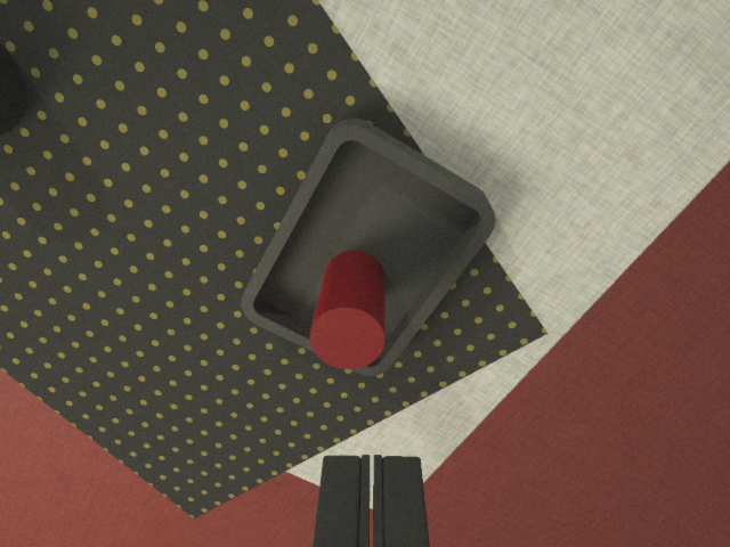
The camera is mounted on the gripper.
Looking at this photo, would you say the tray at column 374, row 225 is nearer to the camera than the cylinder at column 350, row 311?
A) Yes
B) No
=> B)
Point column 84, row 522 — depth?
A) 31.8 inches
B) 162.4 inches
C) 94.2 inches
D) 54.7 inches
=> D)
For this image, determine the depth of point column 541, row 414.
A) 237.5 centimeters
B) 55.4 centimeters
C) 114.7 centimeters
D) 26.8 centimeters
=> C)
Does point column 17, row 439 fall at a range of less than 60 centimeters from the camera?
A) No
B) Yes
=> A)
